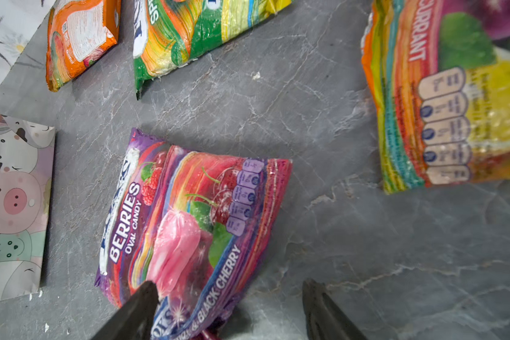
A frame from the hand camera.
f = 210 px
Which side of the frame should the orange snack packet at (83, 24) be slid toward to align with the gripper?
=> Right.
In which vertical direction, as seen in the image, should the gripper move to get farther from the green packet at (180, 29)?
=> Down.
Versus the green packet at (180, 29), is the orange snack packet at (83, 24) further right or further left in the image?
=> Left.
